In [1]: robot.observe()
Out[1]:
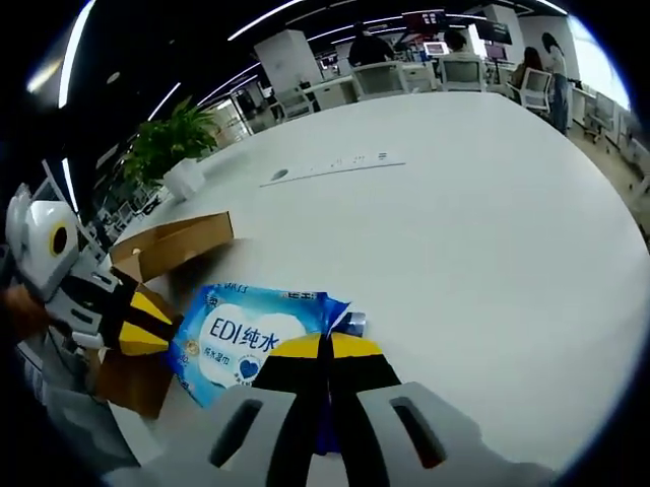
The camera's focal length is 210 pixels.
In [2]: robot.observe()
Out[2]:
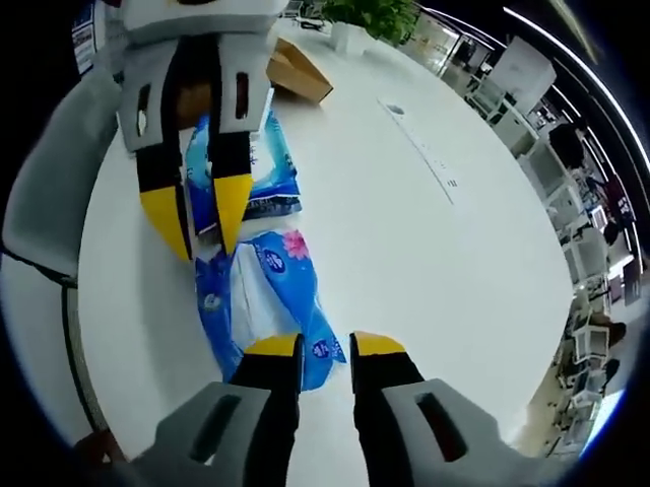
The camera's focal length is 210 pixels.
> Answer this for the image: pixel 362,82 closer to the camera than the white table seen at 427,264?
no
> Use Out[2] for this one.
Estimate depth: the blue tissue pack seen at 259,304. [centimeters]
Depth: 13 cm.
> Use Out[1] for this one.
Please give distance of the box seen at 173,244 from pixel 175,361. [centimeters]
Roughly 13 cm.
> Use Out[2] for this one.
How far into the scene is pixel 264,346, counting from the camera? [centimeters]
Depth: 8 cm.
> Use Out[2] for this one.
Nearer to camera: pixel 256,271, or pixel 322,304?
The closer one is pixel 256,271.
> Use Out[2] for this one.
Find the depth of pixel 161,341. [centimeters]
I'd estimate 15 cm.
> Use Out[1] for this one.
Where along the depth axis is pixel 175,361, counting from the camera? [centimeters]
It's roughly 14 cm from the lens.
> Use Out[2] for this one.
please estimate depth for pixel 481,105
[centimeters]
189 cm from the camera.
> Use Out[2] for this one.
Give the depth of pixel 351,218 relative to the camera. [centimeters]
Its depth is about 24 cm.
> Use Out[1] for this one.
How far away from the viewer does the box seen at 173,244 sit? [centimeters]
Roughly 20 cm.
